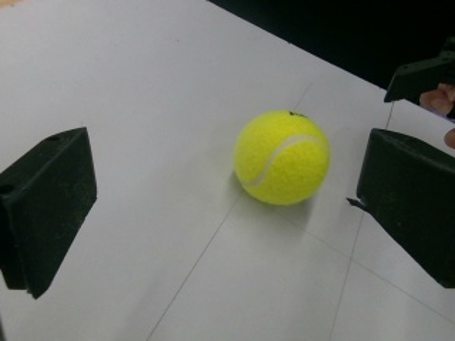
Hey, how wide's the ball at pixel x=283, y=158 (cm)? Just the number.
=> 6.2
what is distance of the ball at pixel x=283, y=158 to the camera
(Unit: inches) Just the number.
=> 7.5
